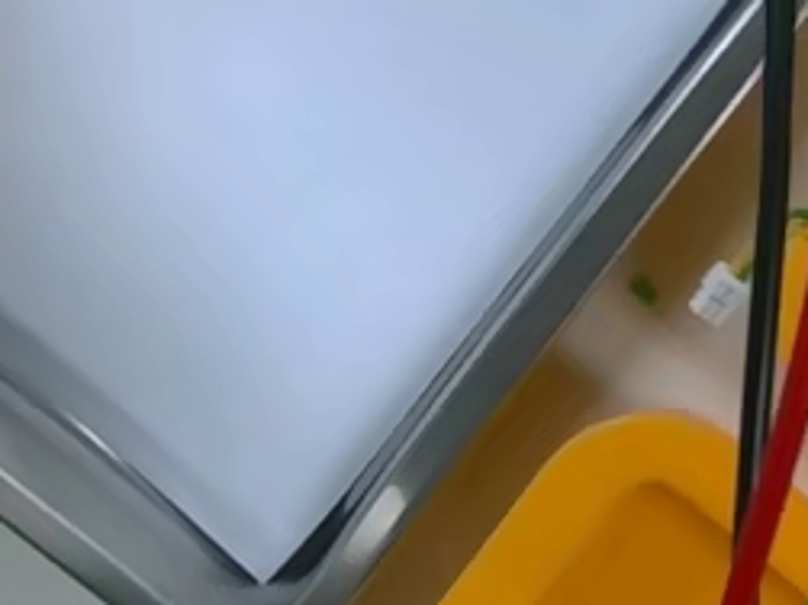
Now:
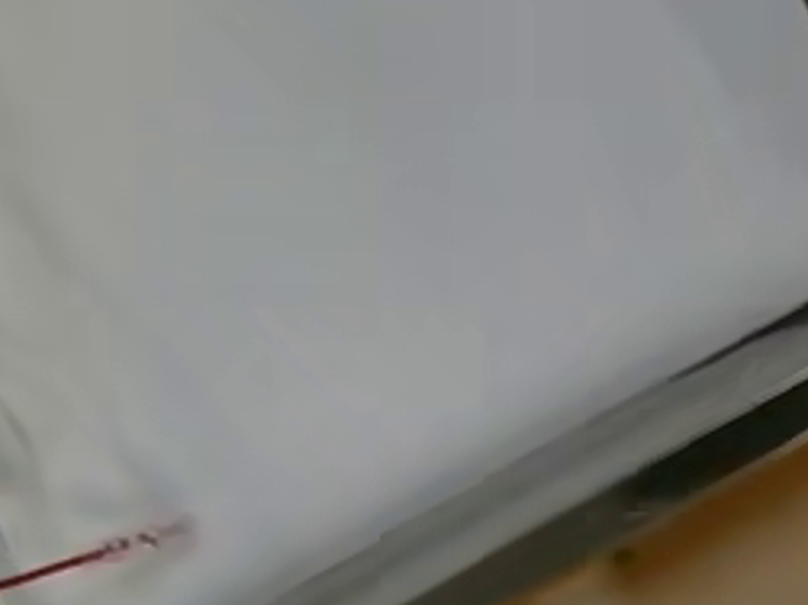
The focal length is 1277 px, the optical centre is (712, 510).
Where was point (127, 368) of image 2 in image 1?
[232, 289]
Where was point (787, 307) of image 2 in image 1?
[694, 42]
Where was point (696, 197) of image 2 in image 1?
out of view
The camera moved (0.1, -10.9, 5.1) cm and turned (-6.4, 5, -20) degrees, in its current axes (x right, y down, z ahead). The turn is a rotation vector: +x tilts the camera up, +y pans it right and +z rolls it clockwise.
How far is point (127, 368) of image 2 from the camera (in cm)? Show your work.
In image 1: (232, 289)
Lens distortion: small
Corrected for the turn = (232, 289) rotated by (6.4, -5, 20) degrees = (223, -53)
Shift in y = -53 - 368 = -421 px
Pixels from centre = -53 - 510 = -563 px
Depth = (focal length * move down - pixels from centre * move ahead) / shift = (1277 * (-10.9) - (-563) * 5.1) / (-421) = (-13919.3 - (-2871.3)) / (-421) = -11048 / (-421) = 26.2 cm
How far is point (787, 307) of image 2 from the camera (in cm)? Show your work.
In image 1: (694, 42)
Lens distortion: small
Corrected for the turn = (694, 42) rotated by (6.4, -5, 20) degrees = (776, -120)
Shift in y = -120 - 307 = -427 px
Pixels from centre = -120 - 510 = -630 px
Depth = (focal length * move down - pixels from centre * move ahead) / shift = (1277 * (-10.9) - (-630) * 5.1) / (-427) = (-13919.3 - (-3213)) / (-427) = -10706.3 / (-427) = 25.1 cm
